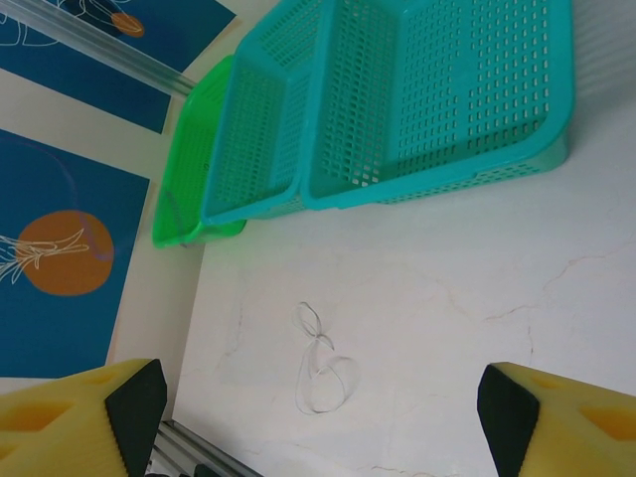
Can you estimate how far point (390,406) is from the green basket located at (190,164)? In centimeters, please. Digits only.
68.7
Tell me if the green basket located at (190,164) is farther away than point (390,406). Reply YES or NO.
YES.
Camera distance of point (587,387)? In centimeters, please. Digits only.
7.6
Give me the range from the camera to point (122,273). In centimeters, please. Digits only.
77.8
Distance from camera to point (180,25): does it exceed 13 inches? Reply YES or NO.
YES.
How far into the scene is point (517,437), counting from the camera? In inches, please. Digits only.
3.0
